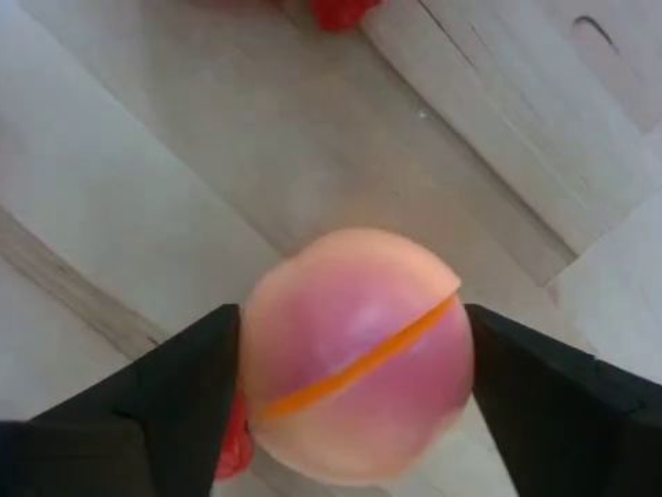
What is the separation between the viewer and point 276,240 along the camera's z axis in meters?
0.12

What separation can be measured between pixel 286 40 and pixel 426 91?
0.121 ft

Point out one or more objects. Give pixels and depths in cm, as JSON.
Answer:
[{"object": "pink-orange peach", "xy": [355, 351], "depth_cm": 8.7}]

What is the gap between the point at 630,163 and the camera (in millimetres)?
116

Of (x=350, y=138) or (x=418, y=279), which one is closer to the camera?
(x=418, y=279)

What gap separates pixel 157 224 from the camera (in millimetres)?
121

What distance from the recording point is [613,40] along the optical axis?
0.11 meters

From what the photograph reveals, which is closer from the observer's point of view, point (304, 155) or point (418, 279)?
point (418, 279)

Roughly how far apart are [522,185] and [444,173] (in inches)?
0.80

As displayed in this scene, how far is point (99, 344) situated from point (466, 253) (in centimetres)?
10.8

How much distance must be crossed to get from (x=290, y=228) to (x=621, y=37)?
9.4 centimetres

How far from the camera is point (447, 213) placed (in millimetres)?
120

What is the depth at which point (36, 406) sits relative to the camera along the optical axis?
0.14 meters

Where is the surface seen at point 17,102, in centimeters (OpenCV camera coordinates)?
(-8.2, -3.8, 11.4)

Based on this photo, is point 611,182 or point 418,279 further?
point 611,182

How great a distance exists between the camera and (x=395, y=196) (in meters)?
0.12

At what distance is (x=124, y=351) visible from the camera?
0.13 metres

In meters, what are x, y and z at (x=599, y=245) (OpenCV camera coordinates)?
(0.072, -0.001, 0.121)
